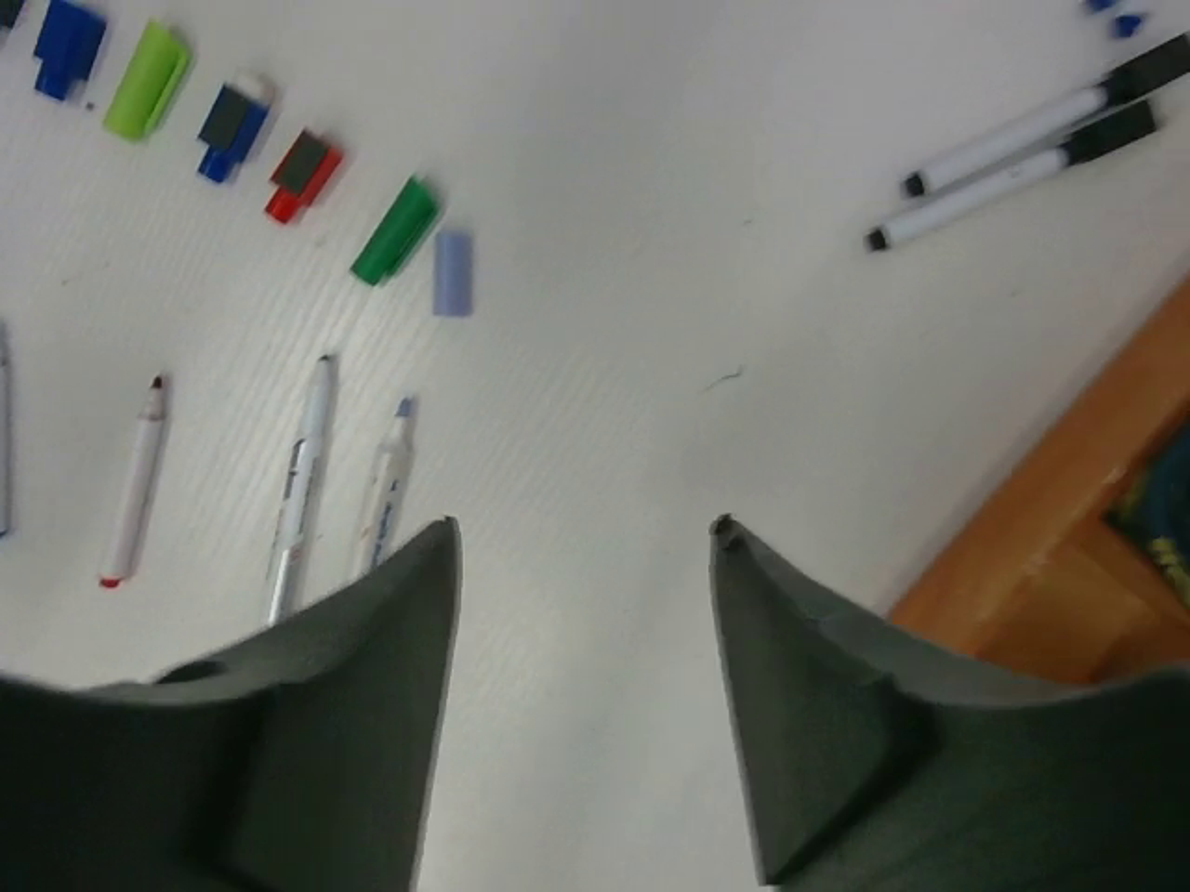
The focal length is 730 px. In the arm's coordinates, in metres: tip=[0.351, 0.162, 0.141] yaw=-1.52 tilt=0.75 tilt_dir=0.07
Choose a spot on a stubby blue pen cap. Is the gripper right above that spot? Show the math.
Stubby blue pen cap: at (452, 246)
Going straight down, the gripper lands at: (596, 443)
Offset right in the picture ≈ -0.052 m
Offset up in the picture ≈ 0.074 m
Picture right, in the arm's axes = (cos(yaw), sin(yaw)) = (cos(-1.52), sin(-1.52)) = (0.051, -0.999)
Picture up, in the arm's axes = (-sin(yaw), cos(yaw)) = (0.999, 0.051)
Move = offset right × picture right + offset up × picture up = -0.052 × (0.051, -0.999) + 0.074 × (0.999, 0.051) = (0.071, 0.056) m
Goal = tip + move = (0.351, 0.162) + (0.071, 0.056) = (0.422, 0.218) m
Length of the move = √(0.071² + 0.056²) = 0.090 m
Lined up (within 0.02 m)? 0.090 ≥ 0.02, so no
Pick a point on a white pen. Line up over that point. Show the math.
White pen: at (151, 422)
Going straight down, the gripper lands at: (596, 443)
Offset right in the picture ≈ -0.171 m
Offset up in the picture ≈ 0.010 m
Picture right, in the arm's axes = (cos(yaw), sin(yaw)) = (cos(-1.52), sin(-1.52)) = (0.051, -0.999)
Picture up, in the arm's axes = (-sin(yaw), cos(yaw)) = (0.999, 0.051)
Move = offset right × picture right + offset up × picture up = -0.171 × (0.051, -0.999) + 0.010 × (0.999, 0.051) = (0.001, 0.171) m
Goal = tip + move = (0.351, 0.162) + (0.001, 0.171) = (0.352, 0.333) m
Length of the move = √(0.001² + 0.171²) = 0.171 m
Already lined up (within 0.02 m)? 0.171 ≥ 0.02, so no
